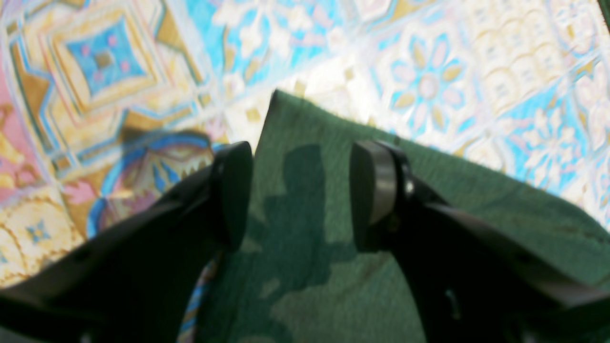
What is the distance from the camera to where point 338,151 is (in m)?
0.17

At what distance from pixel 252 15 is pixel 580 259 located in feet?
1.06

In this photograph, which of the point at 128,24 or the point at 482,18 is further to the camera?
the point at 482,18

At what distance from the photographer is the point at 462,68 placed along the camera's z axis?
18.8 cm

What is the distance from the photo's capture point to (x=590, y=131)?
0.729 feet

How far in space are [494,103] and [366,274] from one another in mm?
161

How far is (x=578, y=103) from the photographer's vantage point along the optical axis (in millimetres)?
218

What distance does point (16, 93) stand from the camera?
0.12 m

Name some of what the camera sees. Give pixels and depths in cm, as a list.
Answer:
- T-shirt [477,201]: 19.4 cm

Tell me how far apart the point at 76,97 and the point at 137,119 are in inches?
1.16

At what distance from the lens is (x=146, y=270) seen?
6.1cm

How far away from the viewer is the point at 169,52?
0.14 m

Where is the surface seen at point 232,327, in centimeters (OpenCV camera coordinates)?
(-4.6, 9.1, 15.3)

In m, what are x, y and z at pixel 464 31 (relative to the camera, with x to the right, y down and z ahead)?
(0.113, -0.105, 0.188)

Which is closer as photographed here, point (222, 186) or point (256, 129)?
point (222, 186)

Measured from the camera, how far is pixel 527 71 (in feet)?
0.67

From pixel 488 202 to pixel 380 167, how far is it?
16.3 cm

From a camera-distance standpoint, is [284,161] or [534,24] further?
[534,24]
